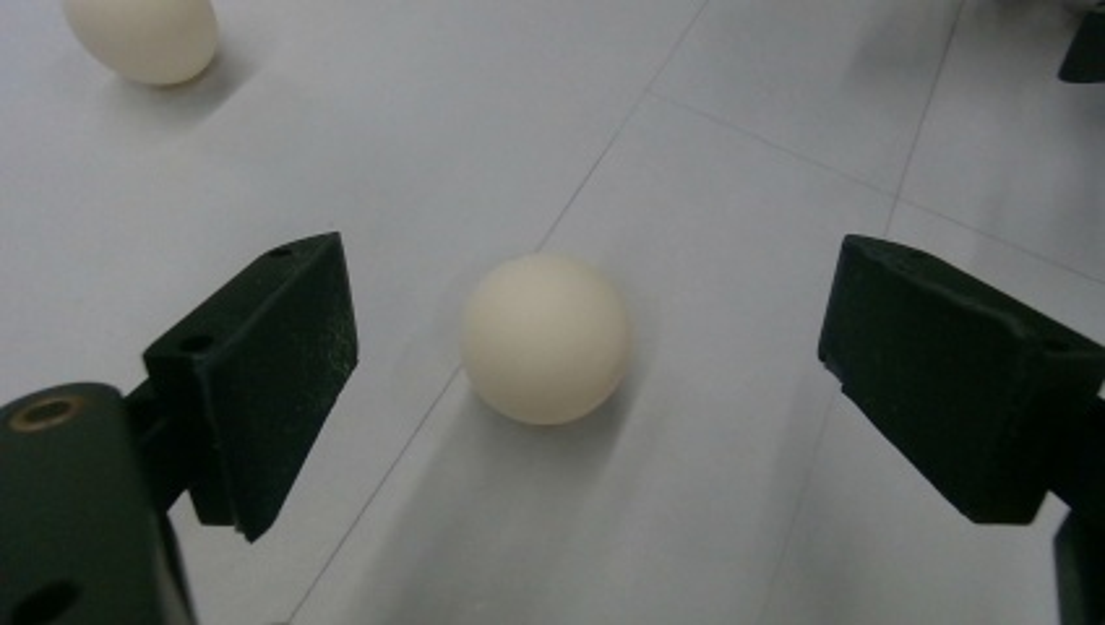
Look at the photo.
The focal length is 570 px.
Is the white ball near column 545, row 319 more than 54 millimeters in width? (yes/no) no
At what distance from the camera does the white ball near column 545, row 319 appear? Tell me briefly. About 118 millimeters from the camera.
